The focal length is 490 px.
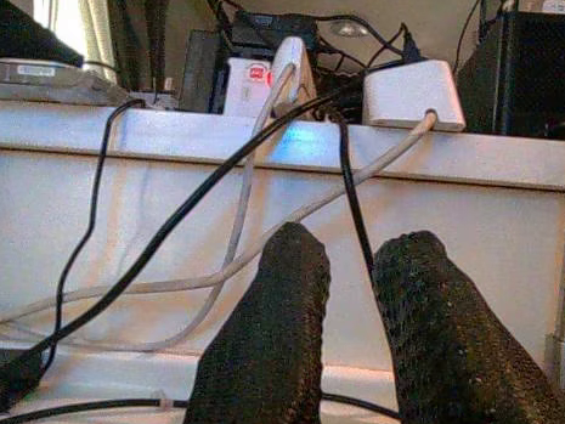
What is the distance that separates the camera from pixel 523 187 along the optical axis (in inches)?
14.99

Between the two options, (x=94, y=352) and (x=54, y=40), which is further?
(x=54, y=40)

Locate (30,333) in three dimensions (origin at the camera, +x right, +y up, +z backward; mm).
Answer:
(-202, -98, -403)

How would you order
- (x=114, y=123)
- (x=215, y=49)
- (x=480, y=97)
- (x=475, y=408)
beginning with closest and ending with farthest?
1. (x=475, y=408)
2. (x=114, y=123)
3. (x=215, y=49)
4. (x=480, y=97)

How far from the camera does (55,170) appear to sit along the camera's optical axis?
417 mm

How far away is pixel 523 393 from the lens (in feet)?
0.19

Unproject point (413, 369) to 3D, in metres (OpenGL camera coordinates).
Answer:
(0.021, -0.025, -0.076)

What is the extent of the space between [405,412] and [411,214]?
326 mm

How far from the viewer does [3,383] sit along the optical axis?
1.220 feet

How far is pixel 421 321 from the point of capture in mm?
76

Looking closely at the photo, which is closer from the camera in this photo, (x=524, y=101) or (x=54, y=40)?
(x=524, y=101)

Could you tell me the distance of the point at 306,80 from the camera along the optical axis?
1.395 feet

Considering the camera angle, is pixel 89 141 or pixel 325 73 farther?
pixel 325 73

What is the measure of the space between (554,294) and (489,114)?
0.664 feet

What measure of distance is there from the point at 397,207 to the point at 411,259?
31.1 centimetres

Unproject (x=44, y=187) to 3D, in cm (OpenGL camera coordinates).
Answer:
(-19.8, 2.0, -41.8)

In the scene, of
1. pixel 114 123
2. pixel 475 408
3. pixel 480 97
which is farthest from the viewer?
pixel 480 97

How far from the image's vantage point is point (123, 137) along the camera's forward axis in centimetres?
39.9

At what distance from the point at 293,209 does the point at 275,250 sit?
0.981 ft

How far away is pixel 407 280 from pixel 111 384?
1.221 ft

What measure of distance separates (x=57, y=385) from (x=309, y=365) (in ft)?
1.30

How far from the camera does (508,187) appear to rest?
1.259 feet

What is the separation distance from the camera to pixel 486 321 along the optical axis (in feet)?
0.23
